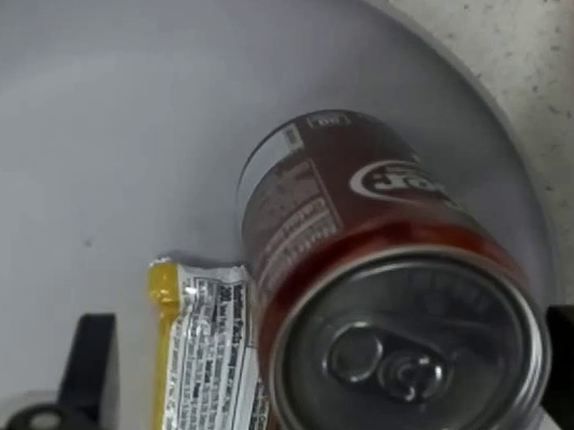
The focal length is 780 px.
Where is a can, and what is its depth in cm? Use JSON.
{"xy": [401, 332], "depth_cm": 14.8}
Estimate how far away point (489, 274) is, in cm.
14.4
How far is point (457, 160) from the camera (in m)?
0.23
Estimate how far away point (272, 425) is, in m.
0.26
